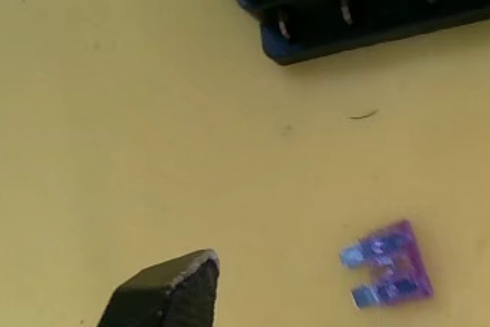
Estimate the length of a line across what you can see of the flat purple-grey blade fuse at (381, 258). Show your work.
True size ≈ 1.7 cm
Edges: (373, 232), (396, 303)
Apparent size = √((396 − 373)² + (303 − 232)²) = 75 px
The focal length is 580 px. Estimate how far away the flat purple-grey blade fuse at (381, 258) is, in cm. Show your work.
Depth = focal length × true size / apparent size = 580 × 1.7 / 75 = 13.1 cm
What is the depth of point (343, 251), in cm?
13.7
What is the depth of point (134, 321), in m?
0.07
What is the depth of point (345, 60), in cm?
13.8
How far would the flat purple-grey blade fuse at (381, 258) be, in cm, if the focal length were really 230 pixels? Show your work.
Depth = focal length × true size / apparent size = 230 × 1.7 / 75 = 5.2 cm
